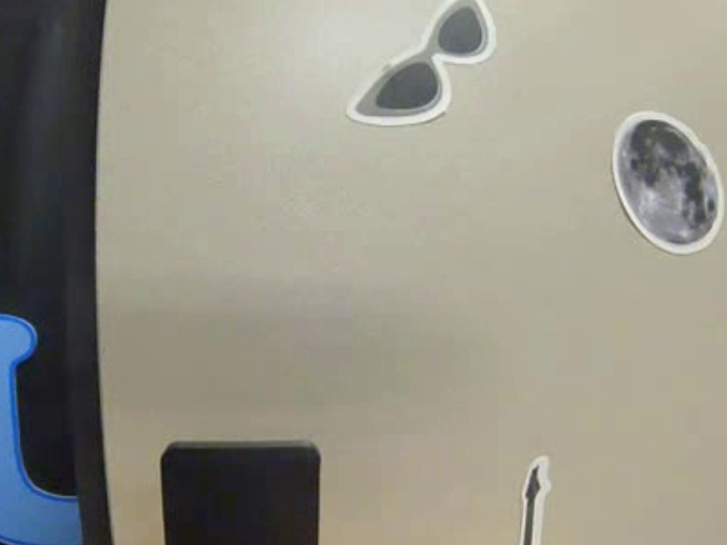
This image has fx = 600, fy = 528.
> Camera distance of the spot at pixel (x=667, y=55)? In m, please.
0.182 meters from the camera.
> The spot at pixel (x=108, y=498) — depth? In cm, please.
12.8 centimeters.
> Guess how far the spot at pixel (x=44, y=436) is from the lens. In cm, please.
That's 50.7 centimeters.
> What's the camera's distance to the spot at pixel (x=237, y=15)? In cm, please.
Estimated at 15.5 centimeters.
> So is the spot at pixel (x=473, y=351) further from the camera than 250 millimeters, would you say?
No.
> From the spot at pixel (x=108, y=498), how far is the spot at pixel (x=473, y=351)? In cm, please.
I get 10.7 centimeters.
